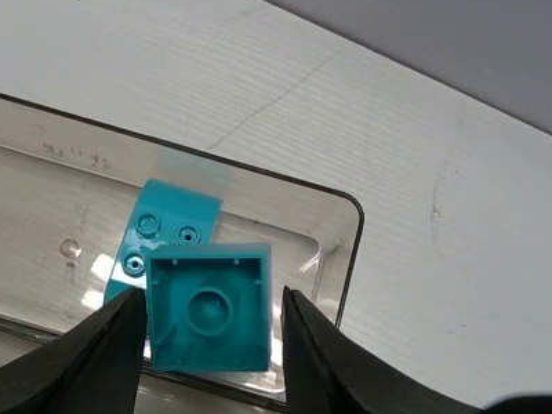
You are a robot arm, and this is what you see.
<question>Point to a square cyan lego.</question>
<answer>(207, 309)</answer>
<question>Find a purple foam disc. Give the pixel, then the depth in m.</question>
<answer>I don't see a purple foam disc.</answer>
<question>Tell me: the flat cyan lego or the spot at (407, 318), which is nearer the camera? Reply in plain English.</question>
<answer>Pretty sure it's the flat cyan lego.</answer>
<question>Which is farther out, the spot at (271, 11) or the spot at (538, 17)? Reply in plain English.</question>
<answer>The farther one is the spot at (271, 11).</answer>
